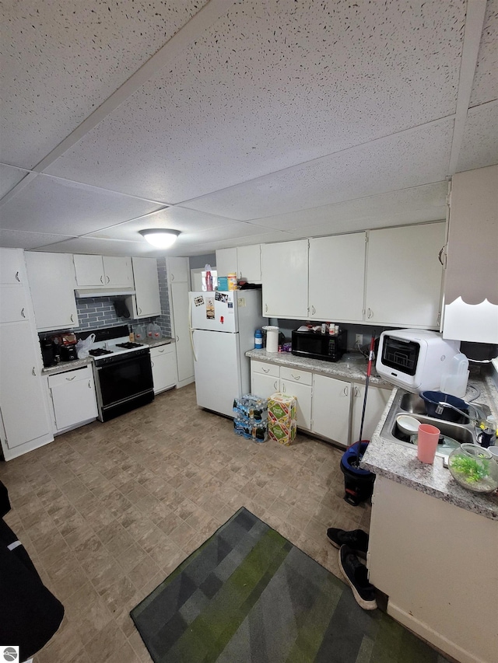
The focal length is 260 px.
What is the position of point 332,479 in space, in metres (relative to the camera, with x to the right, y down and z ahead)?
(0.75, 1.33, 2.35)

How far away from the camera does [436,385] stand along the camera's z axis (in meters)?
1.88

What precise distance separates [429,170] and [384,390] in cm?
175

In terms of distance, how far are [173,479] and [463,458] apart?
222 cm

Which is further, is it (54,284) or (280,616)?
(54,284)

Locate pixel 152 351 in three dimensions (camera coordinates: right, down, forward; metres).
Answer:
(-1.46, 0.31, 4.00)

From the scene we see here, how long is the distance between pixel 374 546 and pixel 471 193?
1829 millimetres

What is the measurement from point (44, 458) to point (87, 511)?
1.09 m

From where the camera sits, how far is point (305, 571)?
1.63 metres

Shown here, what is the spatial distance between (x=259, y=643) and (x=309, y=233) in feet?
9.44

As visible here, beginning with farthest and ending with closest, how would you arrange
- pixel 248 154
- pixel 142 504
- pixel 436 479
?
pixel 142 504 → pixel 436 479 → pixel 248 154

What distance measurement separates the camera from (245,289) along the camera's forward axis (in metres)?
3.23

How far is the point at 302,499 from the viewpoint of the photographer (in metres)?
2.15

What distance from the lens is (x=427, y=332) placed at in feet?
6.87

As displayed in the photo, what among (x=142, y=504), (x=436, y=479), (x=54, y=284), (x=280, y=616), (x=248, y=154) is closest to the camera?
(x=248, y=154)

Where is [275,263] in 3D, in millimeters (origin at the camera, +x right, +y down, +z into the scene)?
(302, -785, 3051)

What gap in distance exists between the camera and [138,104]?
2.17 feet

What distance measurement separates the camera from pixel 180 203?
4.76ft

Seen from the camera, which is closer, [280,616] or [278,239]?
[280,616]

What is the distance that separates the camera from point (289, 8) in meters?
0.44

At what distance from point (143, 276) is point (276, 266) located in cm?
219

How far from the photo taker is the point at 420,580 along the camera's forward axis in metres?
1.29
